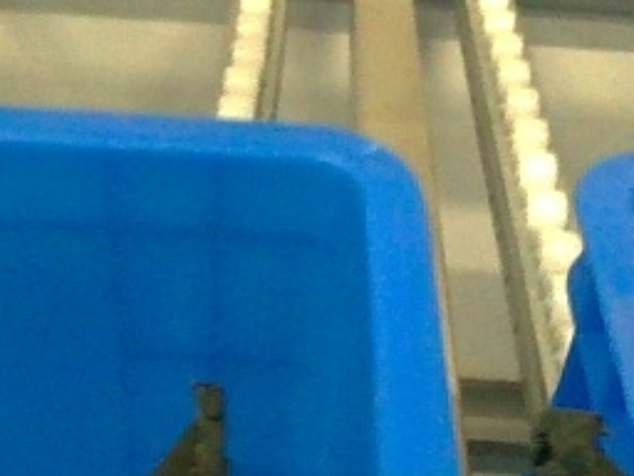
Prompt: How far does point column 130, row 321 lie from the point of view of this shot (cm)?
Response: Close to 28.2 cm.

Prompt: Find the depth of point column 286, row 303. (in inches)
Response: It's roughly 10.8 in from the lens.

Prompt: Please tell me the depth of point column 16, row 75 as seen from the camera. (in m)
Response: The camera is 0.963 m from point column 16, row 75.

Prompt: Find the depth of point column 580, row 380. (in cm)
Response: About 23.9 cm from the camera.

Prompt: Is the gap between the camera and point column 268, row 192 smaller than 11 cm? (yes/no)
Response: no

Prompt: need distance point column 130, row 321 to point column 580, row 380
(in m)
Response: Best guess: 0.126 m.

